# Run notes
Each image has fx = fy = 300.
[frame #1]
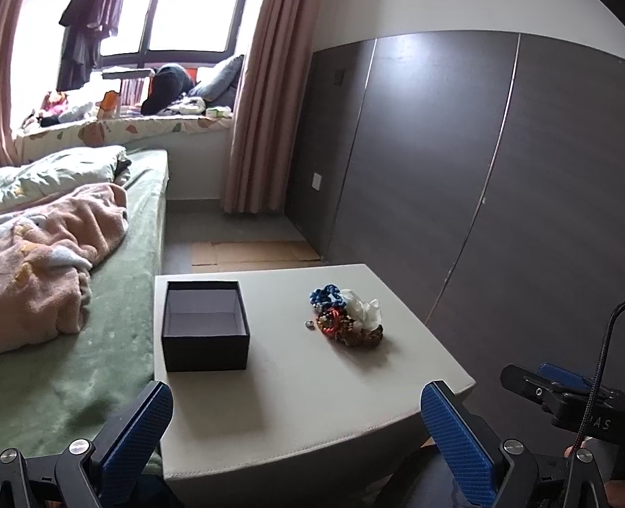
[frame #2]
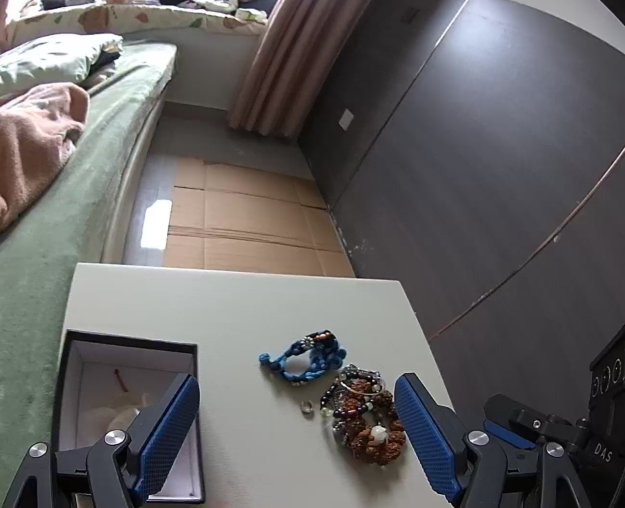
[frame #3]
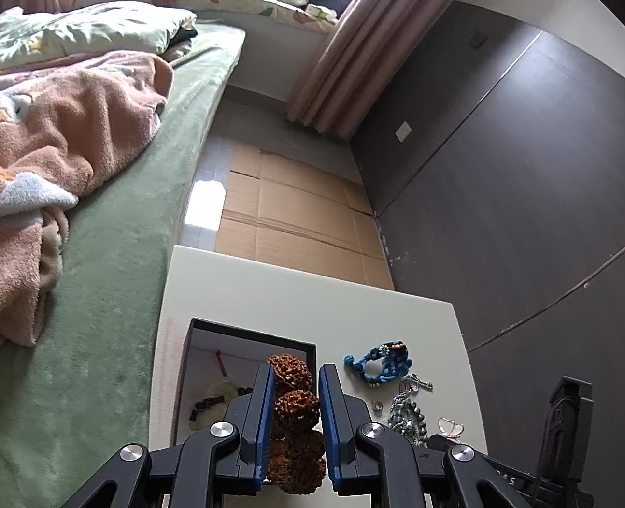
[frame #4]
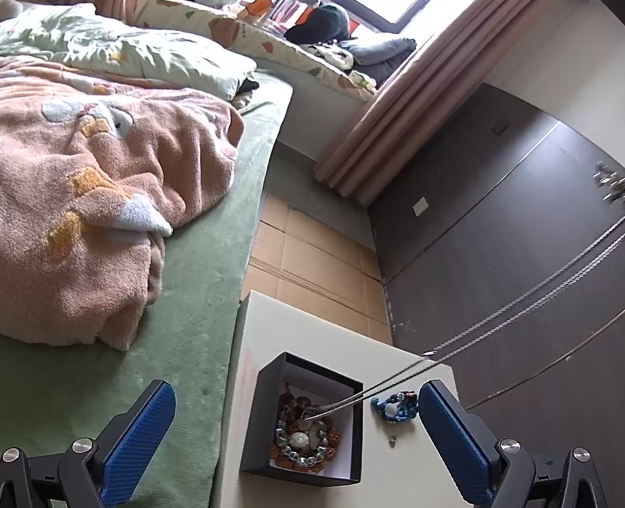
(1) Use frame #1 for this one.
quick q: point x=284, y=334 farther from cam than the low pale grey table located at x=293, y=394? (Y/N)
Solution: Y
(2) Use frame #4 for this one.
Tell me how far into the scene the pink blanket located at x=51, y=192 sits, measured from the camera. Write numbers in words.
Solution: seven inches
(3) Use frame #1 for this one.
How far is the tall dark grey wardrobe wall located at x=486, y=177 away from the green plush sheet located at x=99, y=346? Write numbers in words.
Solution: thirty-six inches
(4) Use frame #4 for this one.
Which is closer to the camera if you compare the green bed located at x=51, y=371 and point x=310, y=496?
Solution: the green bed located at x=51, y=371
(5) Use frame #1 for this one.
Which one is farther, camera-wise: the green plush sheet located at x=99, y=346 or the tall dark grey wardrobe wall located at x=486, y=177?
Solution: the tall dark grey wardrobe wall
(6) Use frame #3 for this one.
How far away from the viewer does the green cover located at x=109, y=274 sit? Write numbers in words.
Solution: nine inches
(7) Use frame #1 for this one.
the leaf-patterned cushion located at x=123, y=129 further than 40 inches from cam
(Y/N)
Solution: Y
